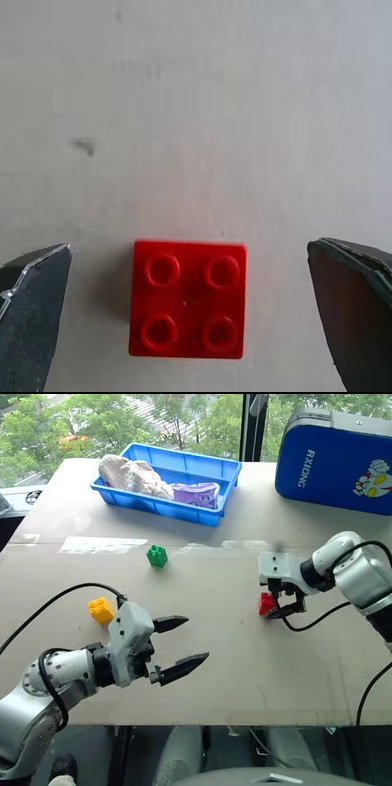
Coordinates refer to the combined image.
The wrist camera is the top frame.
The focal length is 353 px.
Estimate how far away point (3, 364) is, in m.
0.063
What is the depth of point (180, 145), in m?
0.125
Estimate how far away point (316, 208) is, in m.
0.125
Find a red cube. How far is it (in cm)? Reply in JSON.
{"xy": [189, 298], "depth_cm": 9.2}
